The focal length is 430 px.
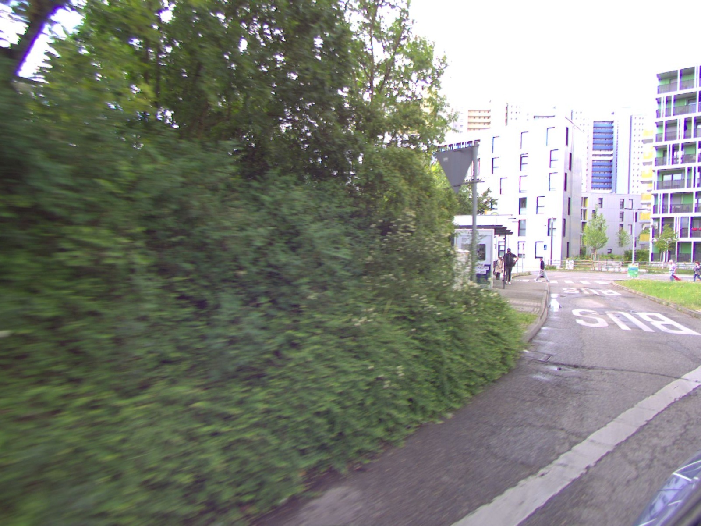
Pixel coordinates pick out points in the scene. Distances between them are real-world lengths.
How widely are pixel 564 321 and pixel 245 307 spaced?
8699 millimetres

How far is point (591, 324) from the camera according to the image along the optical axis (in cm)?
997

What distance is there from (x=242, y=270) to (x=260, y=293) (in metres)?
0.40

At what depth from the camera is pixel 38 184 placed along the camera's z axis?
250 cm

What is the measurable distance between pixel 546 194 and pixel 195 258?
5964cm

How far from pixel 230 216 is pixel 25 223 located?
1.56 m

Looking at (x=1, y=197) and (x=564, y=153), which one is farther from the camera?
(x=564, y=153)

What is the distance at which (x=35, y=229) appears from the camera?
2516mm

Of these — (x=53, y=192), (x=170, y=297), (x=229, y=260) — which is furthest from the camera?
(x=229, y=260)

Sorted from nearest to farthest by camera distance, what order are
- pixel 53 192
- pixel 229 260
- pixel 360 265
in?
pixel 53 192 < pixel 229 260 < pixel 360 265

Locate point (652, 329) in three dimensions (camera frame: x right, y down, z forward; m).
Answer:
(6.37, 1.35, 9.42)

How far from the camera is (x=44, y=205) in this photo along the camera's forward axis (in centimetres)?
240

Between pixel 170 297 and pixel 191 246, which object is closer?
pixel 170 297

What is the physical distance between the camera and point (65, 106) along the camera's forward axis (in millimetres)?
2558

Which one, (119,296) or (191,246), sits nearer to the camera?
(119,296)

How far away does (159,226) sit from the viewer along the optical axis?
332 cm

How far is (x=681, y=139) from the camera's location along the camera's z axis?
5231 centimetres

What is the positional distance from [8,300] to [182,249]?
1.45 meters

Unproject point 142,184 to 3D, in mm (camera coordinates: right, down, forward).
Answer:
(-1641, -592, 3363)

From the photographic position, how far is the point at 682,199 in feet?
177

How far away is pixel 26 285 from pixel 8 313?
0.34 meters

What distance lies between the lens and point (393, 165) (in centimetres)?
714

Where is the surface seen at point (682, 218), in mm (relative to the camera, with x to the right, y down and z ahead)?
(38803, -5025, 52086)
